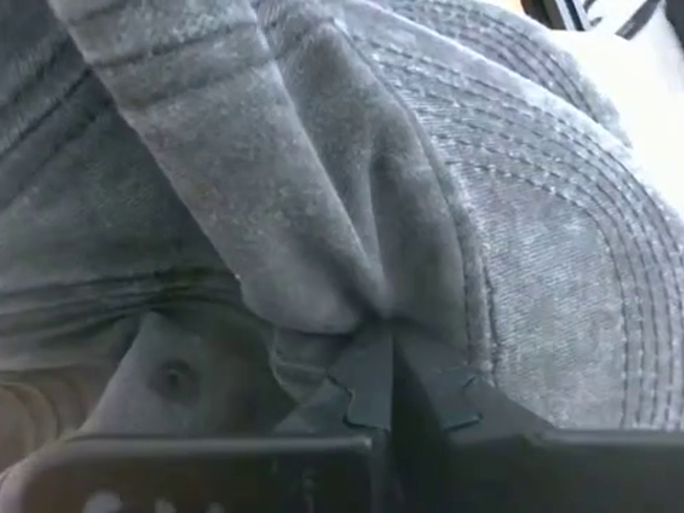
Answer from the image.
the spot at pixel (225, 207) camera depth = 9.3 cm
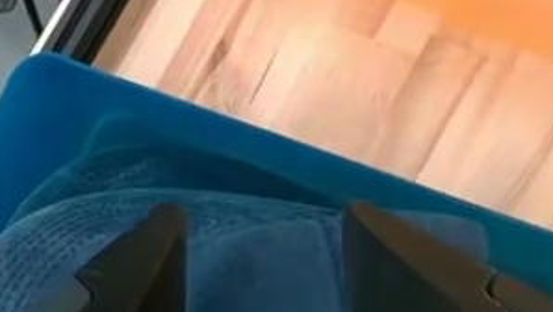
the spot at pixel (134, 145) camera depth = 27.5 cm
